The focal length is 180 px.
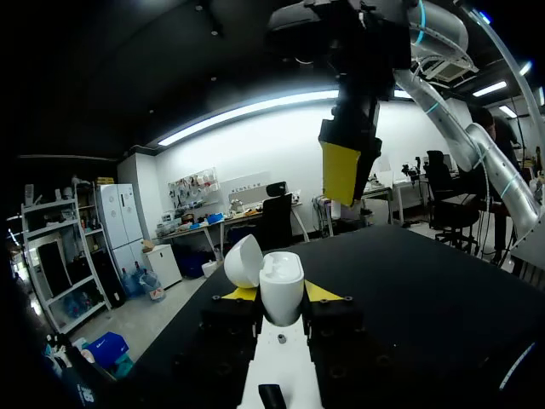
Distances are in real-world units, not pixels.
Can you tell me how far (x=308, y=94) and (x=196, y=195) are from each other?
2730 millimetres

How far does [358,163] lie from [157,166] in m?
4.400

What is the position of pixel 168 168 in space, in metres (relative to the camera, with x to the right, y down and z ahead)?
(-2.518, -0.998, 3.189)

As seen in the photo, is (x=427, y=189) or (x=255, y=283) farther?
(x=427, y=189)

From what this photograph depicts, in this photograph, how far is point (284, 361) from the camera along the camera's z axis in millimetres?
173

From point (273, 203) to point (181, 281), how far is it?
6.373 feet

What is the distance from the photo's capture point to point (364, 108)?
7.2 cm

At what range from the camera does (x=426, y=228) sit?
7.124ft

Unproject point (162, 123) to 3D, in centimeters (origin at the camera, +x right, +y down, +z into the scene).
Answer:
(-239.9, -177.0, 257.0)

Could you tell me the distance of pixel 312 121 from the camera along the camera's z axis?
297.1 centimetres

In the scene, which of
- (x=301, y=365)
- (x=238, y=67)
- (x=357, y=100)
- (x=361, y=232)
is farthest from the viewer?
(x=238, y=67)

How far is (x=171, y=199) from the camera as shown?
10.598 feet

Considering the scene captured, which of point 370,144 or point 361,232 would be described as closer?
point 370,144

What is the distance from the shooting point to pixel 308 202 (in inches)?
121.81

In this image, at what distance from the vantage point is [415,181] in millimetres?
2424

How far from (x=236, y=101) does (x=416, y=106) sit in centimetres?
377.9

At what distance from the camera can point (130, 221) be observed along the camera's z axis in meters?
2.360
